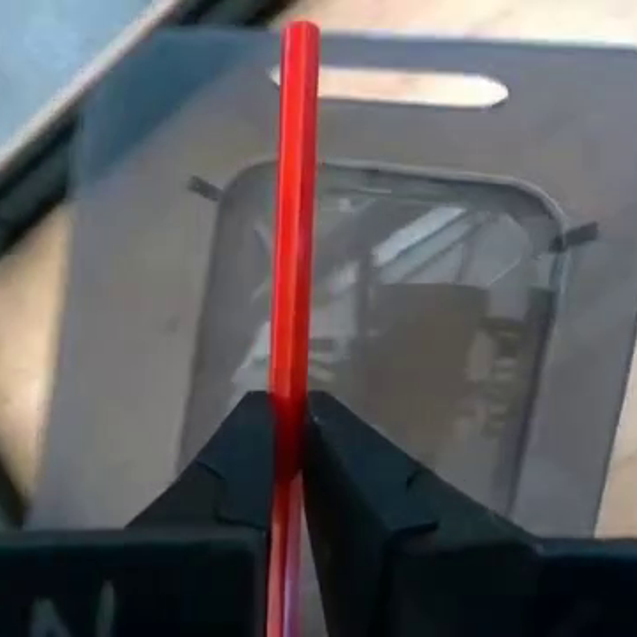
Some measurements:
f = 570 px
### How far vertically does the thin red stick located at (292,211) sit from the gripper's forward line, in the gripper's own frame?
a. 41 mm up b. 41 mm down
a. 41 mm up

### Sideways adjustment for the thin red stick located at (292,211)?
2 mm to the left

